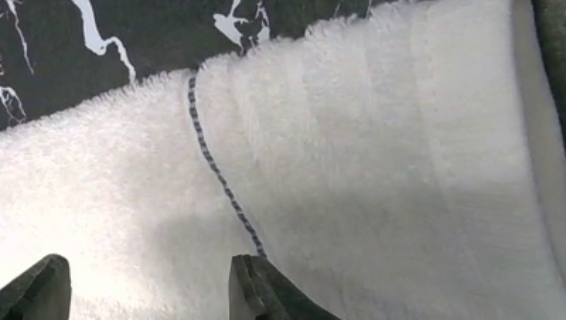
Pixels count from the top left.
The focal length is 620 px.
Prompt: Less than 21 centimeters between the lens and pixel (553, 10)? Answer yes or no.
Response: yes

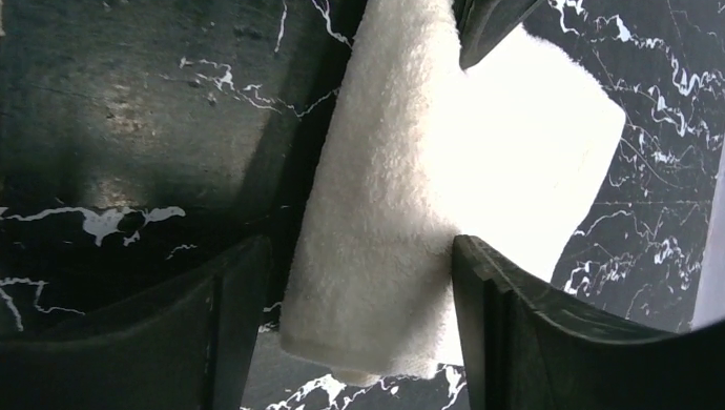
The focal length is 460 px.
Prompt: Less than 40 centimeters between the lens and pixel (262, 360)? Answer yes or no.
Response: yes

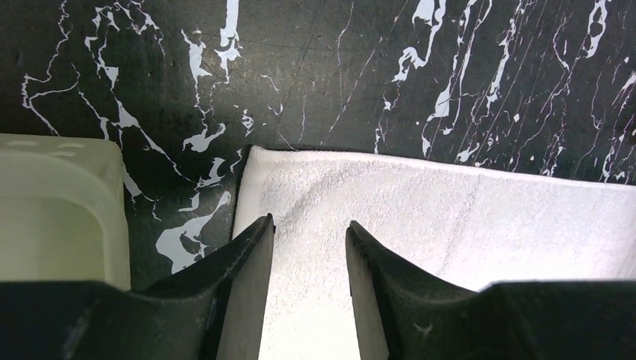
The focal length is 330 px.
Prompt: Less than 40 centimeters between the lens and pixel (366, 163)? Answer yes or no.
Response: yes

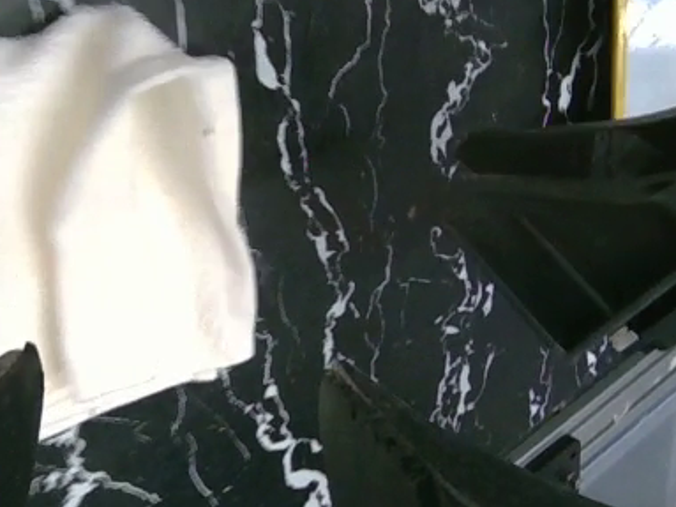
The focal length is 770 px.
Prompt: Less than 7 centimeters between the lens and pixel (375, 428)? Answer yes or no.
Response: no

